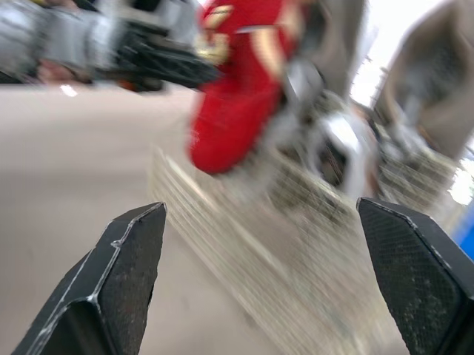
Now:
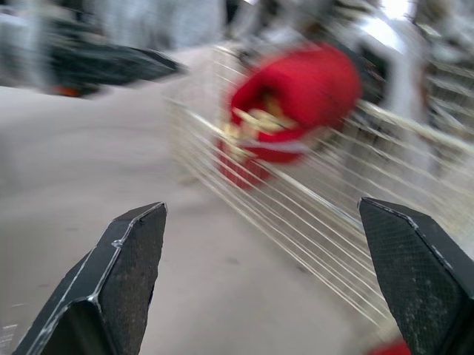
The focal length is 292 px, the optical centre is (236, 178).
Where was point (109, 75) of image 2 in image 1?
moved
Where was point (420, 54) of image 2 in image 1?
[372, 151]
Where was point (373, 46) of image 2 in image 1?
[335, 142]
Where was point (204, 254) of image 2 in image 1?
[165, 298]
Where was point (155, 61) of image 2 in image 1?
moved
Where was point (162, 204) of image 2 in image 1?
on the gripper
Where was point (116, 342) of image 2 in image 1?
on the gripper
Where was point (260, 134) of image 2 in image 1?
moved
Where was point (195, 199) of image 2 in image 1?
hidden
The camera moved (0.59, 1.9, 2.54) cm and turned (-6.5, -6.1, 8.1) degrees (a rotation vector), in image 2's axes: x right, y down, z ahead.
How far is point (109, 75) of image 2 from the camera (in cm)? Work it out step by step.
Match in image 1: it moved, so can't triangulate
Depth by eye ≈ 23.7 cm
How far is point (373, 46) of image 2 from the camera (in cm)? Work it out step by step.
Match in image 1: (335, 142)
Lens distortion: small
Without the rotation = (335, 142) rotated by (6.5, 6.1, -8.1) degrees = (365, 89)
Disparity in y = 89 - 46 = 43 px
Pixels from centre = 89 - 178 = -89 px
Depth = (focal length * move down - pixels from centre * move ahead) / disparity = (292 * 1.9 - (-89) * 2.54) / 43 = (554.8 - (-226.06)) / 43 = 780.86 / 43 = 18.2 cm
